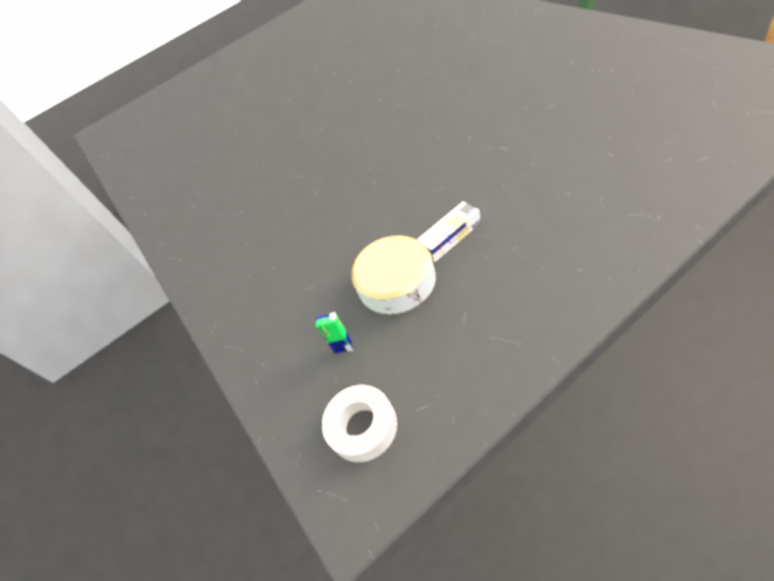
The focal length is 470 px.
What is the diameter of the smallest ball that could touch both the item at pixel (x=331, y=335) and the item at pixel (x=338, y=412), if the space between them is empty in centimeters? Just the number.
5.1
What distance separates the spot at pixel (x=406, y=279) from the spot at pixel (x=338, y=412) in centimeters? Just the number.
14.5
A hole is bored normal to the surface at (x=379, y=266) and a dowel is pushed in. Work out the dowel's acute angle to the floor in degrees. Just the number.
90
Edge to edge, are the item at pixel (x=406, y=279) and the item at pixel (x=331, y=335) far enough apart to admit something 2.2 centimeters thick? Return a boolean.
True
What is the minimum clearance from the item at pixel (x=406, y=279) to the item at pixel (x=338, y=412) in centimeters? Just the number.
8.8
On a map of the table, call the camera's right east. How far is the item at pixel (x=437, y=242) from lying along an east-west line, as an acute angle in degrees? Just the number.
40
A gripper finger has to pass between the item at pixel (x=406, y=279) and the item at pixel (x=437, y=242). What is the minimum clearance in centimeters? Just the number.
0.5
